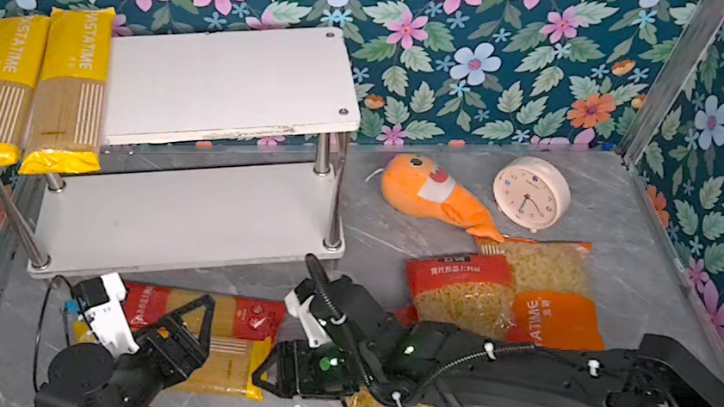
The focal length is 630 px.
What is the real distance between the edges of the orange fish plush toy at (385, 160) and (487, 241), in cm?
21.9
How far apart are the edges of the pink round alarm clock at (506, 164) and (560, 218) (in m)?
0.12
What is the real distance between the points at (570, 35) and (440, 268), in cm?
46.8
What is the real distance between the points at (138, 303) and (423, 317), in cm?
44.1
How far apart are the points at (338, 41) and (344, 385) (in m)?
0.47
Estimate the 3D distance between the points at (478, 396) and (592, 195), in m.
0.71
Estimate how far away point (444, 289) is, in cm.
97.3
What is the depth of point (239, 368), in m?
0.93
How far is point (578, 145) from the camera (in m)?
1.26
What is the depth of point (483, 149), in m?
1.25
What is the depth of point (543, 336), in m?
0.93
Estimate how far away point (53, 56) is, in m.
0.83
